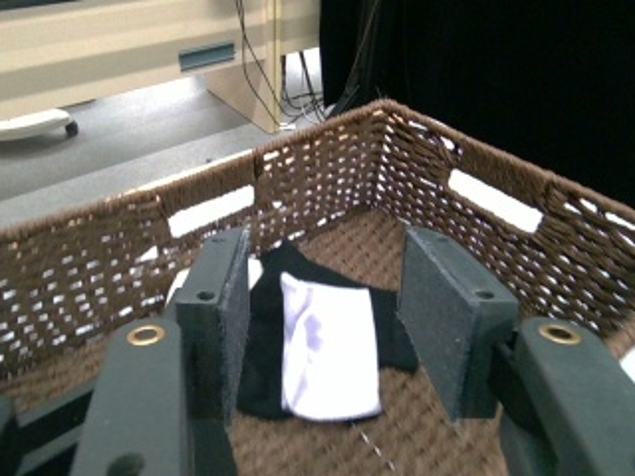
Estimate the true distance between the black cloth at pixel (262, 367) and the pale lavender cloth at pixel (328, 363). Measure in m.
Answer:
0.047 meters
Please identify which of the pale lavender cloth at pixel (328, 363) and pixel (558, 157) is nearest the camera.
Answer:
The pale lavender cloth at pixel (328, 363)
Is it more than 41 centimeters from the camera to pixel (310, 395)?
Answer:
No
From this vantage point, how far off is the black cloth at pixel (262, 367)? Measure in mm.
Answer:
302 millimeters
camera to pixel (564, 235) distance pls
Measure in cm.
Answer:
32.5 centimeters
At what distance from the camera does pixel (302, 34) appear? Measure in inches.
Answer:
65.3 inches
